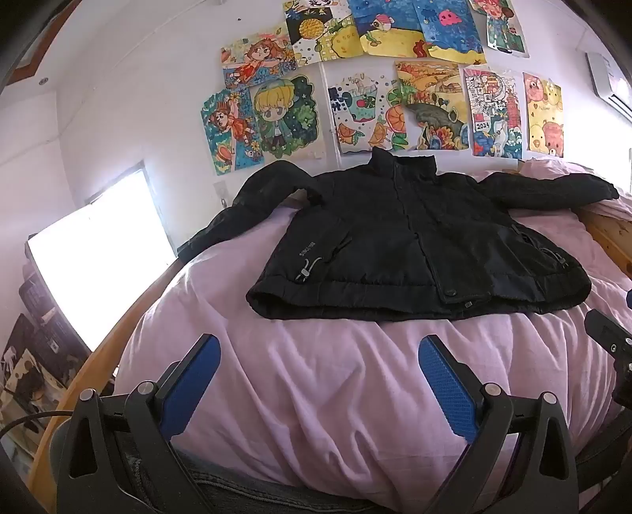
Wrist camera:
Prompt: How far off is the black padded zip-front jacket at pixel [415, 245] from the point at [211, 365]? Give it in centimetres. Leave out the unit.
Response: 29.8

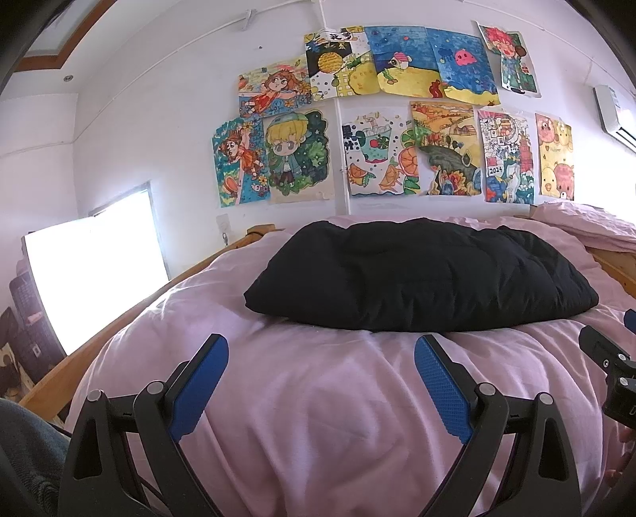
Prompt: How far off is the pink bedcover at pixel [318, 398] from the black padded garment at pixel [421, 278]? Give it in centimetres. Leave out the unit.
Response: 17.0

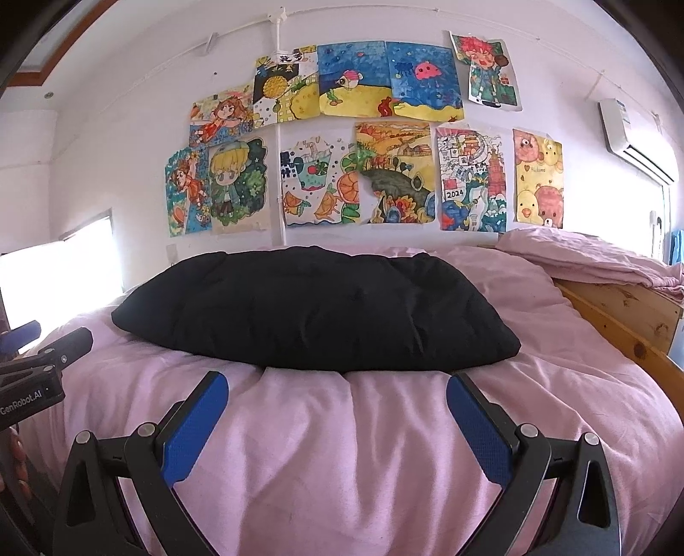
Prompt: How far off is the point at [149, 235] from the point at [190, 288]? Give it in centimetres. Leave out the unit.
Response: 96.2

